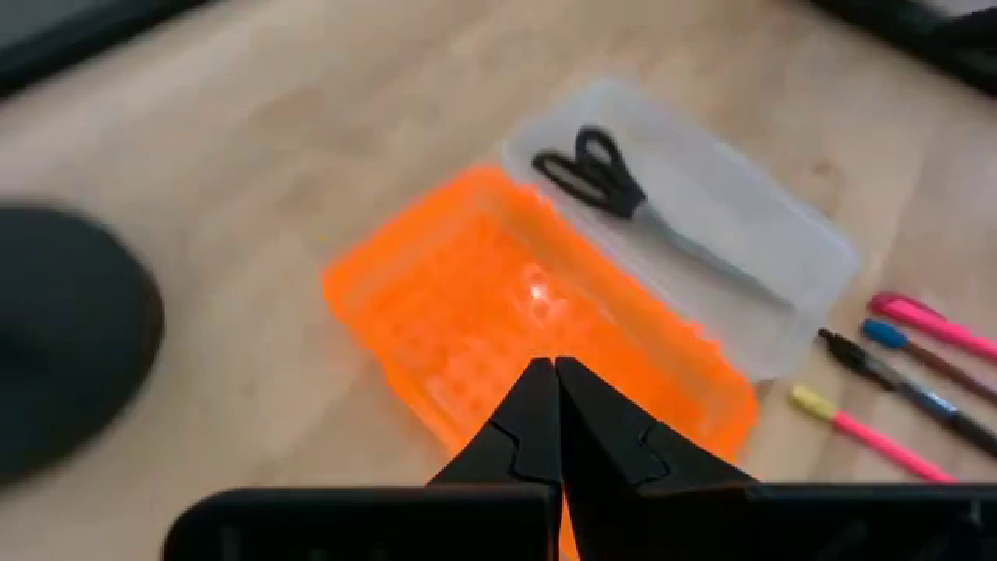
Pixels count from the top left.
Pushing it toward the image centre, which direction does the black pen near <849, 352> go: right or left? Return JSON.
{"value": "left"}
To put the pink pen near <891, 304> at the image centre by turning the camera, should the camera turn right or left? Return JSON.
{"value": "right"}
